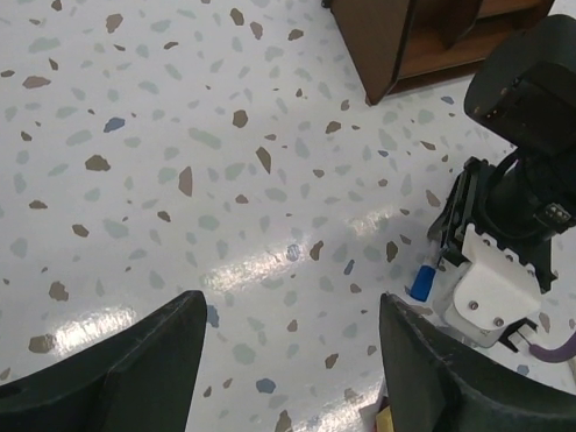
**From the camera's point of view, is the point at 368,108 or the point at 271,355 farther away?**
The point at 368,108 is further.

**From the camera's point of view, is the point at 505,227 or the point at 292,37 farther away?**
The point at 292,37 is further.

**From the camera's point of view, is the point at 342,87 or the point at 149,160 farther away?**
The point at 342,87 is further.

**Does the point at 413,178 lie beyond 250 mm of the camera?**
Yes

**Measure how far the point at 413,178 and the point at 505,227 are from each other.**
It comes to 152 mm.

